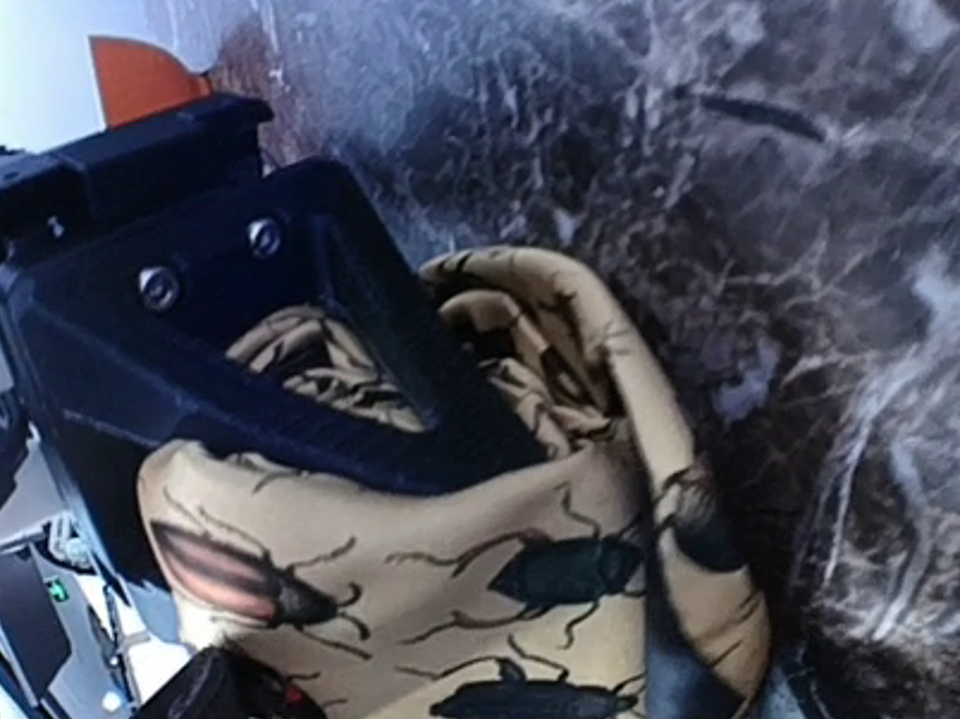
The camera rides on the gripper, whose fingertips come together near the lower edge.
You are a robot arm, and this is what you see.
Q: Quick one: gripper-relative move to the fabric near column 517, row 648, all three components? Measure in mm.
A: right: 2 mm, up: 8 mm and forward: 1 mm
